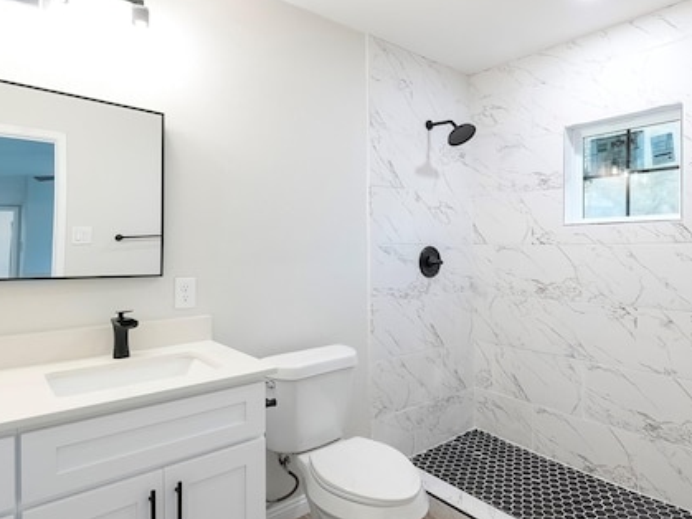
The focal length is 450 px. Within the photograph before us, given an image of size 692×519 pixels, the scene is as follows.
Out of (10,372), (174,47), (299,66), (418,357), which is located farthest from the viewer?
(418,357)

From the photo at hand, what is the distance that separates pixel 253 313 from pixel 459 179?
1.58 m

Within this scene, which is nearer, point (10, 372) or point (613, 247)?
point (10, 372)

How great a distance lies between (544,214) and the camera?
8.10 ft

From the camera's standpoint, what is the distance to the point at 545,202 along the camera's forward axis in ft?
8.07

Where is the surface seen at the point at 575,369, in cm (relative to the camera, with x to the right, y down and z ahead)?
(125, 59, 233)

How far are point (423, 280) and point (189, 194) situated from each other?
4.54ft

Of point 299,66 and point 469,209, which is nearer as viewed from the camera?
point 299,66

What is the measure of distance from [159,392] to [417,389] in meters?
1.66

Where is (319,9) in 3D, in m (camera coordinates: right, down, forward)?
(-0.12, -1.19, 2.13)

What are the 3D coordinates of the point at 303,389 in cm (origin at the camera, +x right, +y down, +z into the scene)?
(-17, 52, 180)

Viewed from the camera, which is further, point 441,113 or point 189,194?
point 441,113

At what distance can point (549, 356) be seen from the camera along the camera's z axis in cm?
245

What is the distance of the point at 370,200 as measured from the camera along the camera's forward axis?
93.0 inches

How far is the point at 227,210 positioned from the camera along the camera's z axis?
6.25 feet

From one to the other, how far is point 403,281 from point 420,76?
47.4 inches

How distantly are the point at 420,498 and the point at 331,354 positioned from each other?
658 mm

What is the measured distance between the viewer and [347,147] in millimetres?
2287

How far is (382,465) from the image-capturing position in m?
1.65

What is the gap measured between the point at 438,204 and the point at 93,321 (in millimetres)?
1873

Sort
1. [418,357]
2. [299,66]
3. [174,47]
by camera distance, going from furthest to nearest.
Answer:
[418,357]
[299,66]
[174,47]

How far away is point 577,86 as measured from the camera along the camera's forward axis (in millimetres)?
2328

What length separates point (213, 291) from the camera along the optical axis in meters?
1.86
